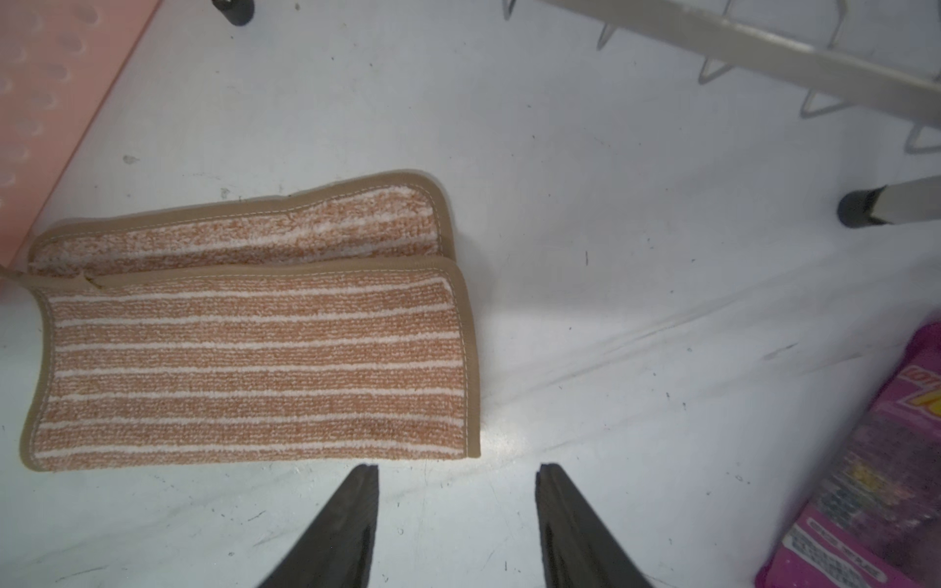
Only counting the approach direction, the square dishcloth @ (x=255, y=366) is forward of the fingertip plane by 3.2 inches.
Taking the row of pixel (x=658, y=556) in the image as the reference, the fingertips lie above it.
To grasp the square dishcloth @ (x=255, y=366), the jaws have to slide left.
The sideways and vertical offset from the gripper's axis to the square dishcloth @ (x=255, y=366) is 4.5 inches to the left and 1.1 inches down.
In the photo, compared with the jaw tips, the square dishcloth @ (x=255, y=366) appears higher.
